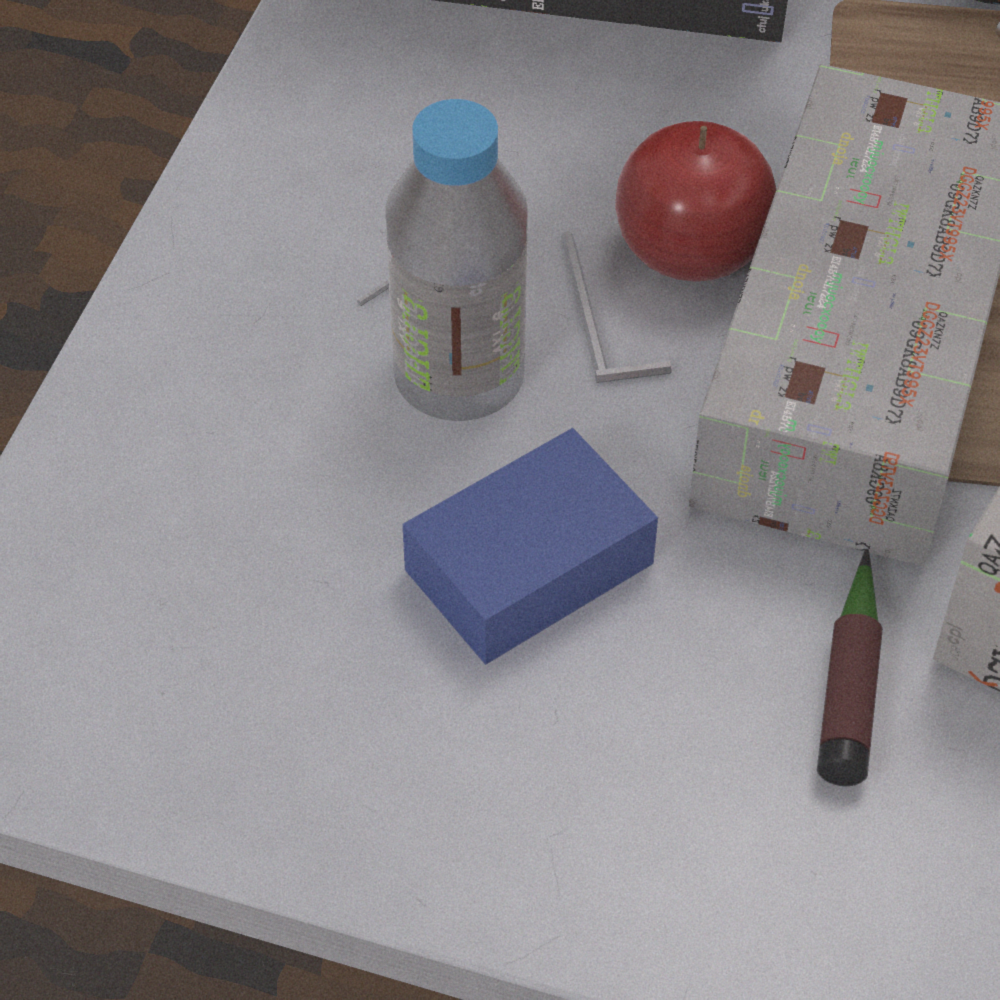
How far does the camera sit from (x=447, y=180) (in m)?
0.778

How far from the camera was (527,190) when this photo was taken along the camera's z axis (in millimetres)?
943

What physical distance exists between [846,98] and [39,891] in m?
1.071

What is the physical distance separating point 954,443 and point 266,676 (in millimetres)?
257

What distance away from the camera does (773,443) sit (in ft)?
2.607

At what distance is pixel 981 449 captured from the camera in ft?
2.811

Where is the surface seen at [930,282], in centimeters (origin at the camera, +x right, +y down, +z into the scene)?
(16.1, -8.1, 83.2)

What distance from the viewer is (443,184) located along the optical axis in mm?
783

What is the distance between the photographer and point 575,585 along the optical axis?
2.624 ft

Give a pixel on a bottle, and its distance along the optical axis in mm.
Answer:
(457, 267), 798 mm

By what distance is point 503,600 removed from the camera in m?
0.781

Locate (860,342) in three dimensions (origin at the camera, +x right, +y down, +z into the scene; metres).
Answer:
(0.132, -0.057, 0.814)

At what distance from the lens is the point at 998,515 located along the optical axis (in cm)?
74.5

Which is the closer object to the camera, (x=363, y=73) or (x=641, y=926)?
(x=641, y=926)

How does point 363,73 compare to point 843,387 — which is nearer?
point 843,387

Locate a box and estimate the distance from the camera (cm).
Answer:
[859,320], 82.1 cm

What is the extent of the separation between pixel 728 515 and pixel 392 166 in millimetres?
229

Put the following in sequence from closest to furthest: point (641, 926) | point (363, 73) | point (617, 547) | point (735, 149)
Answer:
point (641, 926), point (617, 547), point (735, 149), point (363, 73)

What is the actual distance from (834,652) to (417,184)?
0.727ft
